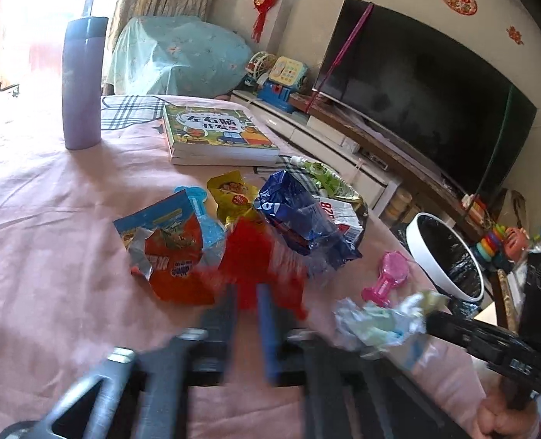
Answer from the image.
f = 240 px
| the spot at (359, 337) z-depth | 138 millimeters. |
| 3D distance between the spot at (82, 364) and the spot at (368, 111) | 1461 millimeters. |
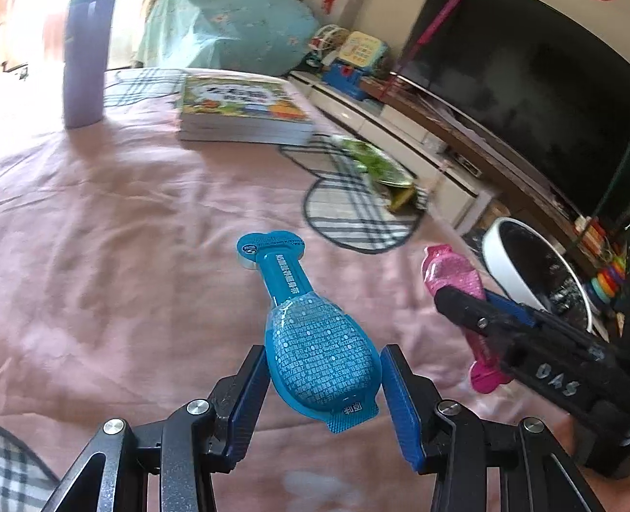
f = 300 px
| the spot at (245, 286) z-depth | 186 millimeters. |
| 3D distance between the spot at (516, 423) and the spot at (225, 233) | 268 millimeters. |
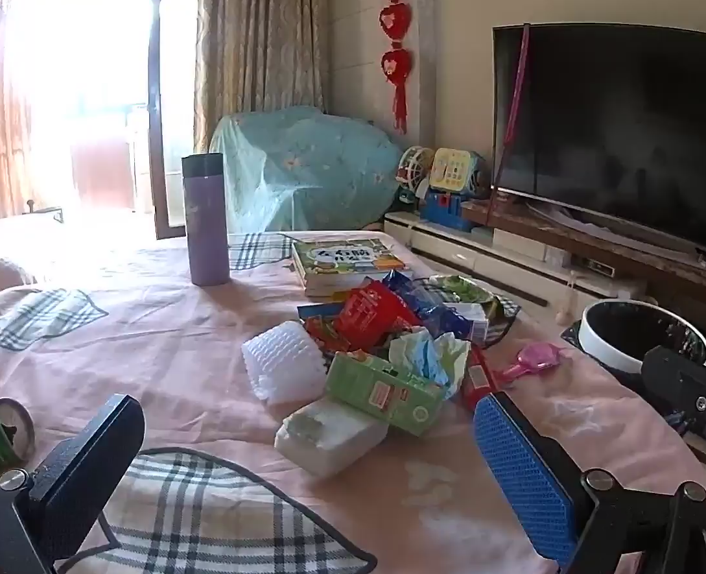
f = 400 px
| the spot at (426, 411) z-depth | 268 millimeters. |
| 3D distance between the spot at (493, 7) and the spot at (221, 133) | 1678 millimeters. |
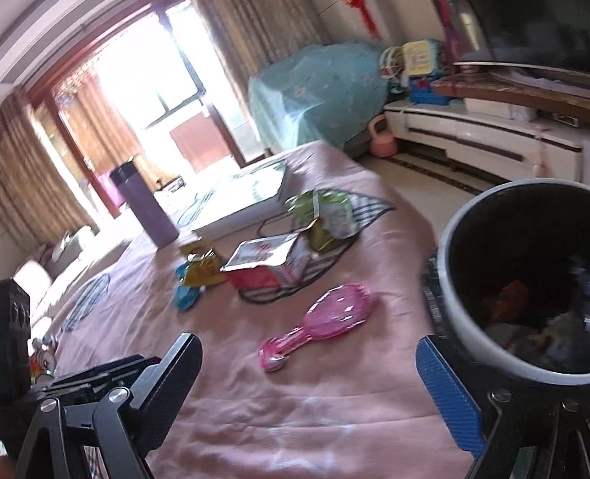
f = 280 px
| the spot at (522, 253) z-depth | 222 millimeters. |
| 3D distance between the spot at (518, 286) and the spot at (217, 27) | 2600 millimeters. |
